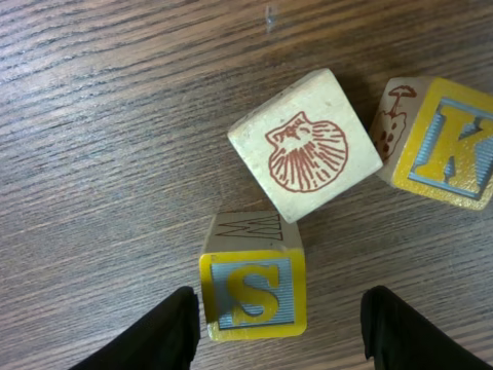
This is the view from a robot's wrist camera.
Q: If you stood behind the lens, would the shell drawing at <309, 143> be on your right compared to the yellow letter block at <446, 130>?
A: No.
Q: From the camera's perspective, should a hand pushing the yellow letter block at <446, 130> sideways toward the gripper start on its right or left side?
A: Right.
